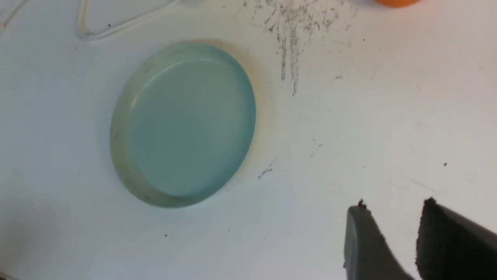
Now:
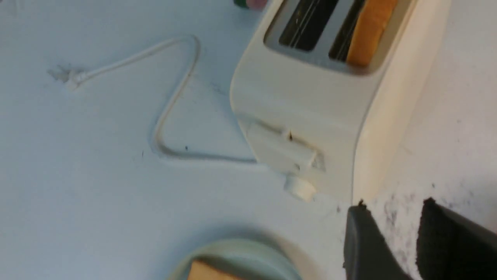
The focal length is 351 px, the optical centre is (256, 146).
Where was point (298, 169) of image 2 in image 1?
out of view
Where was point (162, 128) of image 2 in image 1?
[84, 20]
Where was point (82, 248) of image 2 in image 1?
[51, 141]
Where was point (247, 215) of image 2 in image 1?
[174, 49]
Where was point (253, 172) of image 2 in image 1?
[169, 14]
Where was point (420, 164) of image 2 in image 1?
out of view
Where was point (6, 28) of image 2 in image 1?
out of view
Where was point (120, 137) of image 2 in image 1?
[52, 44]
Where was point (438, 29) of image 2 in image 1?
out of view
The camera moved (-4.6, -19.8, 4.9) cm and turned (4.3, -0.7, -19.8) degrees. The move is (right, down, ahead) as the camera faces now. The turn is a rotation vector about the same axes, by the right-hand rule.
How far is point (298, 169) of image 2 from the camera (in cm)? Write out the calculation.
In image 1: out of view, so can't triangulate
Depth ~ 32.1 cm
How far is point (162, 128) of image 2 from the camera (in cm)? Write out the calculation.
In image 1: (84, 20)
Lens distortion: small
Corrected for the turn = (84, 20) rotated by (-4.3, 0.7, 19.8) degrees = (141, 1)
Shift in y = 1 - 128 = -127 px
Pixels from centre = 1 - 146 = -145 px
Depth = (focal length * move down - pixels from centre * move ahead) / shift = (351 * (-19.8) - (-145) * 4.9) / (-127) = (-6949.8 - (-710.5)) / (-127) = -6239.3 / (-127) = 49.1 cm
